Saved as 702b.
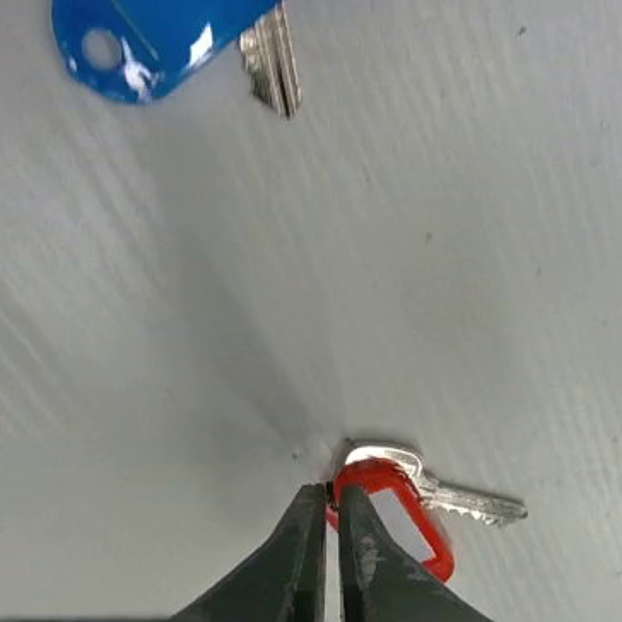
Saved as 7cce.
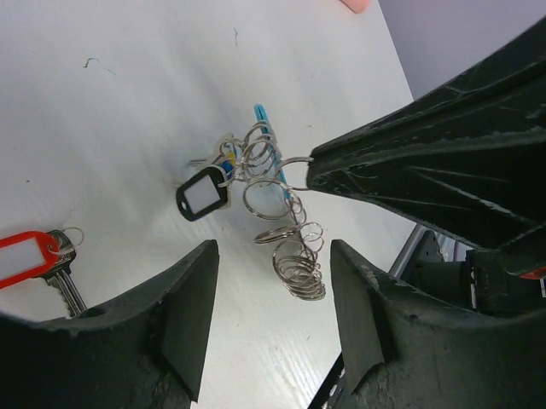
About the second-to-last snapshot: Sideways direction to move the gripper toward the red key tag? Right.
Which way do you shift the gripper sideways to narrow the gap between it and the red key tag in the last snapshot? Left.
